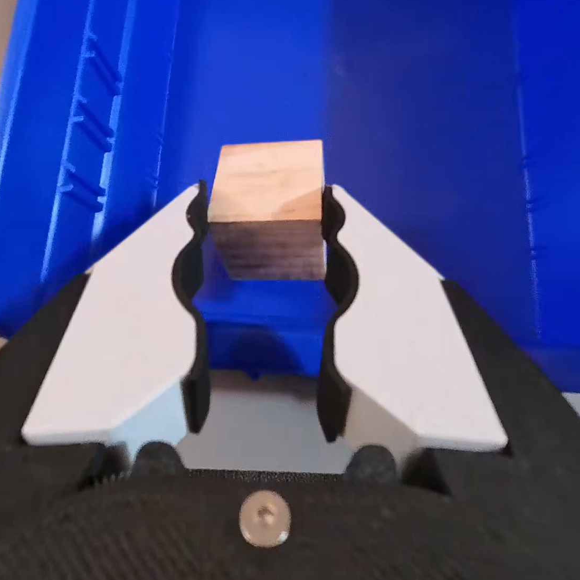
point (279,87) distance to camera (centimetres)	21
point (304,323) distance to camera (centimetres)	17
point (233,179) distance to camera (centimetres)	14
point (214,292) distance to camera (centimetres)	20
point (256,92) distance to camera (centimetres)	21
